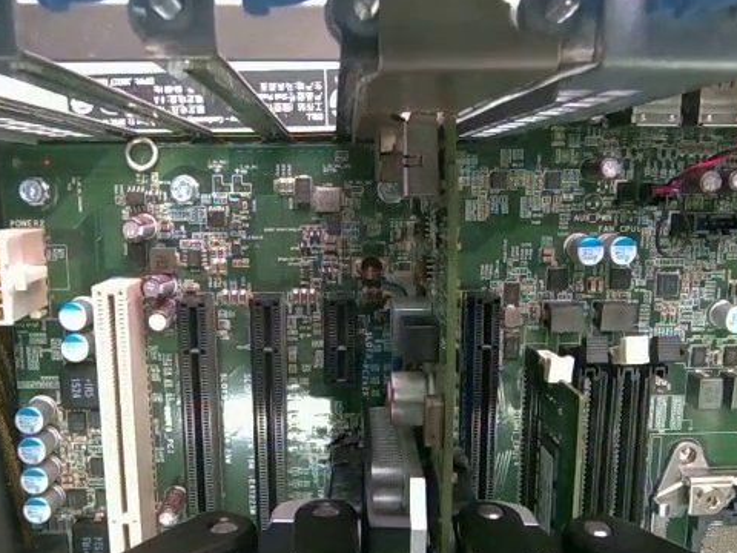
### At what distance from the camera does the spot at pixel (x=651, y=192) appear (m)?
approximately 0.160 metres

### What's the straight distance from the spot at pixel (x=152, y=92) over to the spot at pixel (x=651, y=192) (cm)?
approximately 13.9 centimetres

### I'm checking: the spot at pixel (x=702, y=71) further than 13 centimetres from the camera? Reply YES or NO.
NO

